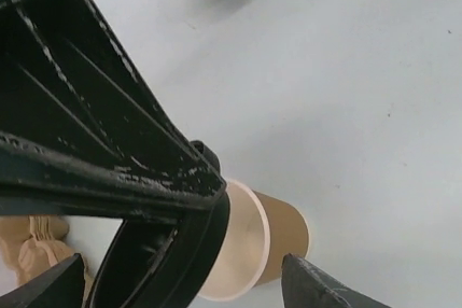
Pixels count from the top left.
- Is the tool tip left of the lidless tan paper cup seen at <267, 229>? True or false?
= True
- how far in front of the tool tip is the lidless tan paper cup seen at <267, 229>, along the approach
Use cm. Digits only.
= 8.6
